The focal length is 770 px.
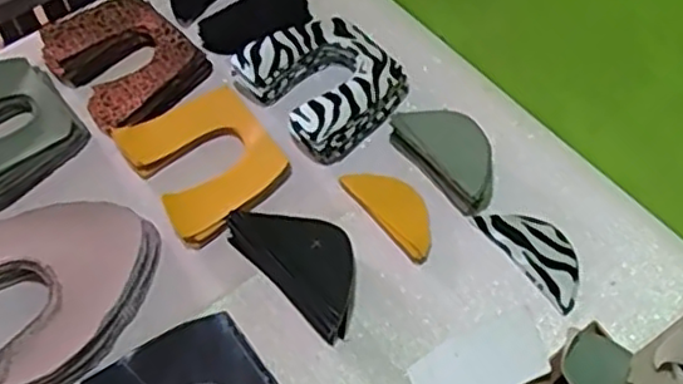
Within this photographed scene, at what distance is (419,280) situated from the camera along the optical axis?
2.218 feet

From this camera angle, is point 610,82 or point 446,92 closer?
point 610,82

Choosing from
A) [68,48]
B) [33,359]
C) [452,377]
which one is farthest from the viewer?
[68,48]

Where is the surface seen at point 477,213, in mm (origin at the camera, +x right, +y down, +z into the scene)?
(126, 20, 711)

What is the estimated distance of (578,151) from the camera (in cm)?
75.5

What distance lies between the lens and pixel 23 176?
75.5 cm

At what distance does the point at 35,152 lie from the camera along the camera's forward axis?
75.2 centimetres

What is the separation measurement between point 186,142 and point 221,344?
22.4cm

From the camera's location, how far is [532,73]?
757 mm

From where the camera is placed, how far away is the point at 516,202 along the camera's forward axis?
0.723 m

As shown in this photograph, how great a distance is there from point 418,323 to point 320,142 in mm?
194

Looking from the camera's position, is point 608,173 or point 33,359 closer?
point 33,359

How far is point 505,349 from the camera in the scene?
0.514m

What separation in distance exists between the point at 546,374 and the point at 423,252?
20.1cm

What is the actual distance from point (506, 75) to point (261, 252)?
0.313 metres

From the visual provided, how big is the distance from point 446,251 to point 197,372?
24.1cm

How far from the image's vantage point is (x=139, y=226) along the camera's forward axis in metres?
0.693

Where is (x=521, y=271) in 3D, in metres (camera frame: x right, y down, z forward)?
(0.158, 0.070, 0.673)

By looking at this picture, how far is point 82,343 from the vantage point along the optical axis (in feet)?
2.018

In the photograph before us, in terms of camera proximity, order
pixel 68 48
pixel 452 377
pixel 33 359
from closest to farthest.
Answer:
pixel 452 377 → pixel 33 359 → pixel 68 48

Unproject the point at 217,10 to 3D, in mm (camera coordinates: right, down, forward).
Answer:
(-143, -209, 888)

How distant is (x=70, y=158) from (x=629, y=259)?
1.792ft

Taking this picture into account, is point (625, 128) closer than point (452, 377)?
No
